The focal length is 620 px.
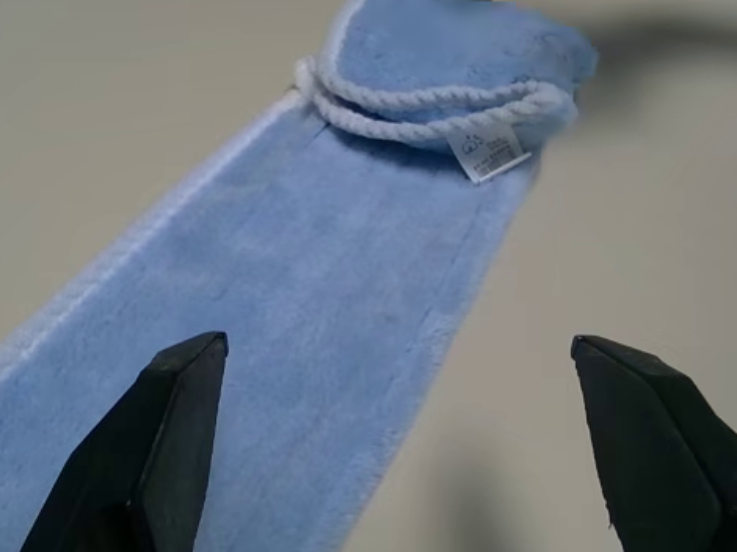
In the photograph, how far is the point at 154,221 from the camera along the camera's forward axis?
202mm

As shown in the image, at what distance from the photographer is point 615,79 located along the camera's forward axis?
29.6 centimetres

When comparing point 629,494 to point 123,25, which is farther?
point 123,25

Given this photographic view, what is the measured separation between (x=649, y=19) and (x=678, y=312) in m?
0.21

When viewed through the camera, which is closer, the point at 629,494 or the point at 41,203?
the point at 629,494

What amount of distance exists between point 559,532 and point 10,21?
330 mm

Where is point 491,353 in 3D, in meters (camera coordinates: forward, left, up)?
(0.182, -0.035, -0.023)

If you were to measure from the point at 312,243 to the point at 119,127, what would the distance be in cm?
10.3

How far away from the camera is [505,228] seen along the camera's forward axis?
21.7cm

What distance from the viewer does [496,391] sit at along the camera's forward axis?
17.4 centimetres

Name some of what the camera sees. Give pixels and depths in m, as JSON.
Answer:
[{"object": "small white label", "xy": [493, 154], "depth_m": 0.227}]

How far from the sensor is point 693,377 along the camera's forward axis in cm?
18.1

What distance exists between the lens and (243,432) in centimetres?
15.5

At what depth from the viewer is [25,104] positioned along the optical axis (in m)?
0.25

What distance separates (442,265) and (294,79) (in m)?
0.12

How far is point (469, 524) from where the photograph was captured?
14.7 cm

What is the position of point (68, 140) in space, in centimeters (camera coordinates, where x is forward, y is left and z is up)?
(23.6, 11.6, 5.2)

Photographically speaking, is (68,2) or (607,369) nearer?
(607,369)
